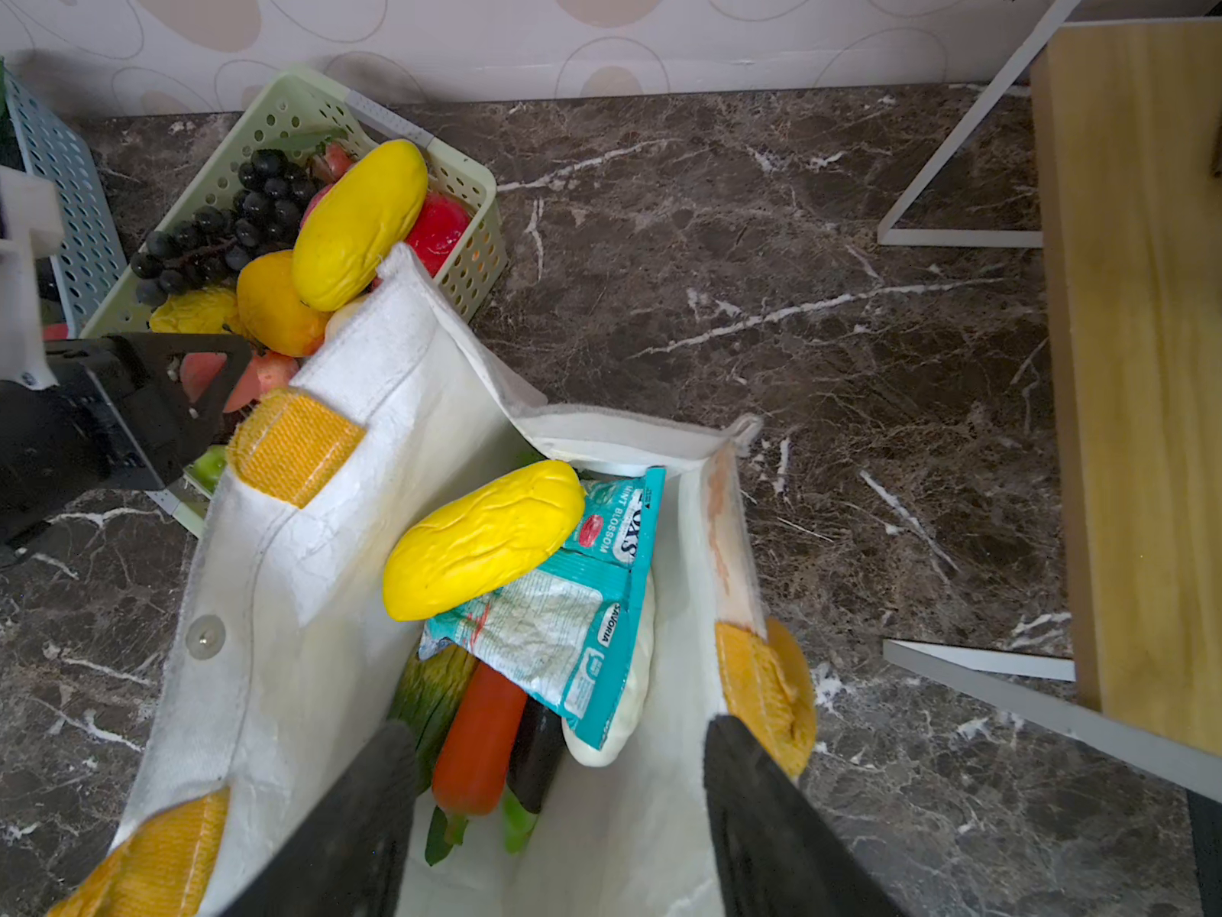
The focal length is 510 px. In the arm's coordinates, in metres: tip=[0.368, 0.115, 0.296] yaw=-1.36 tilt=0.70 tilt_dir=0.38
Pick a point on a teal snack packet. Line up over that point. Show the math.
Teal snack packet: at (554, 628)
Going straight down, the gripper lands at: (602, 641)
Error right in the image: about -0.026 m
Error up in the image: about 0.004 m
Image right, in the arm's axes = (cos(yaw), sin(yaw)) = (cos(-1.36), sin(-1.36)) = (0.209, -0.978)
Image up, in the arm's axes = (-sin(yaw), cos(yaw)) = (0.978, 0.209)
Move = error right * image right + error up * image up = -0.026 * (0.209, -0.978) + 0.004 * (0.978, 0.209) = (-0.002, 0.026) m
Goal = tip + move = (0.368, 0.115) + (-0.002, 0.026) = (0.366, 0.141) m
Distance to move = sqrt((-0.002)^2 + 0.026^2) = 0.026 m
Lined up already (within 0.02 m)? 0.026 >= 0.02, so no
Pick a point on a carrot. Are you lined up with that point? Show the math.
Carrot: at (472, 766)
Going straight down, the gripper lands at: (602, 641)
Error right in the image: about -0.078 m
Error up in the image: about -0.070 m
Image right, in the arm's axes = (cos(yaw), sin(yaw)) = (cos(-1.36), sin(-1.36)) = (0.209, -0.978)
Image up, in the arm's axes = (-sin(yaw), cos(yaw)) = (0.978, 0.209)
Move = error right * image right + error up * image up = -0.078 * (0.209, -0.978) + (-0.070) * (0.978, 0.209) = (-0.085, 0.062) m
Goal = tip + move = (0.368, 0.115) + (-0.085, 0.062) = (0.283, 0.177) m
Distance to move = sqrt((-0.085)^2 + 0.062^2) = 0.105 m
Lined up (within 0.02 m)? 0.105 >= 0.02, so no
